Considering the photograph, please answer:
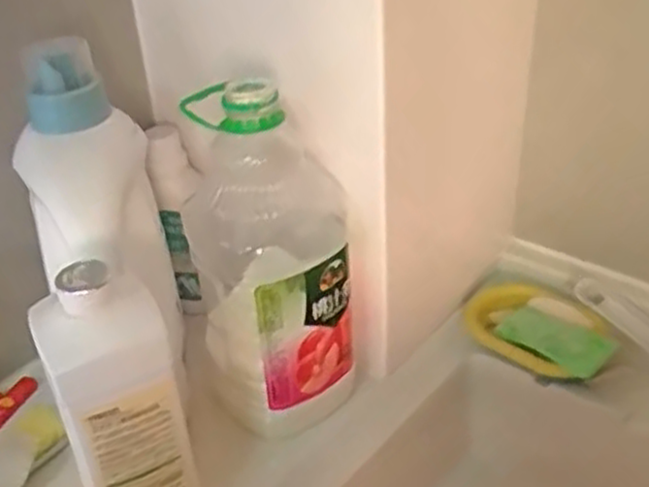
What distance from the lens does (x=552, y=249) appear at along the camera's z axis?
77.8cm

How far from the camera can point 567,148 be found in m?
0.761

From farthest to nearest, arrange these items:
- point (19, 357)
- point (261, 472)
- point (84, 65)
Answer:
point (19, 357) → point (261, 472) → point (84, 65)

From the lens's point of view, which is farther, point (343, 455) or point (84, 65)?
point (343, 455)

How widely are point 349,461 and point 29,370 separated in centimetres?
33.0

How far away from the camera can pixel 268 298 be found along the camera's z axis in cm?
56.1

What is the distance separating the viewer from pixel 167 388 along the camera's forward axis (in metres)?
0.484

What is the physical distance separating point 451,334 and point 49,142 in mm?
404

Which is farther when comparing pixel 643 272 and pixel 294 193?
pixel 643 272

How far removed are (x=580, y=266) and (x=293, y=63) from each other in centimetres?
34.2

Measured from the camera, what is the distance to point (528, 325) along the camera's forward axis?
711 millimetres

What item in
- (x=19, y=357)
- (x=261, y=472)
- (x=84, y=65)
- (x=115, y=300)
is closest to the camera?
(x=115, y=300)

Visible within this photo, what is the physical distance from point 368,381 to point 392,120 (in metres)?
0.247

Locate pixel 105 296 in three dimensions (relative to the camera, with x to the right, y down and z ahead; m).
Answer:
(-0.134, 0.032, 0.461)

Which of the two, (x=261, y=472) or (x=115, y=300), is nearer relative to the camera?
(x=115, y=300)

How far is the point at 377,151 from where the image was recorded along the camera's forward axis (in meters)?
0.583

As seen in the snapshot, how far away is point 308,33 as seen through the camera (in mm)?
718

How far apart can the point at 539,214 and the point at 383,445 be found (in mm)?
297

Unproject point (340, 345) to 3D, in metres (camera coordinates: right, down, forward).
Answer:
(0.013, 0.085, 0.633)

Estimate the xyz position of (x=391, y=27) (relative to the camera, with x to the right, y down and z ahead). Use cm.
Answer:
(4.5, -14.6, 51.9)

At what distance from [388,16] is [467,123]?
163 millimetres

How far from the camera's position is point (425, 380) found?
71.2cm

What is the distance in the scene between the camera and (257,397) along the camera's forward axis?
63.0 cm
